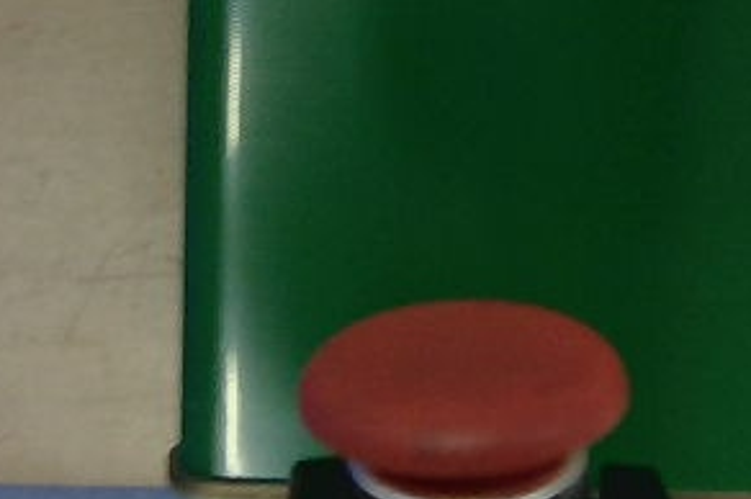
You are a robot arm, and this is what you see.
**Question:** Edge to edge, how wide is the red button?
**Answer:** around 4.0 centimetres

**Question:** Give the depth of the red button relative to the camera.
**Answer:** around 14.2 centimetres

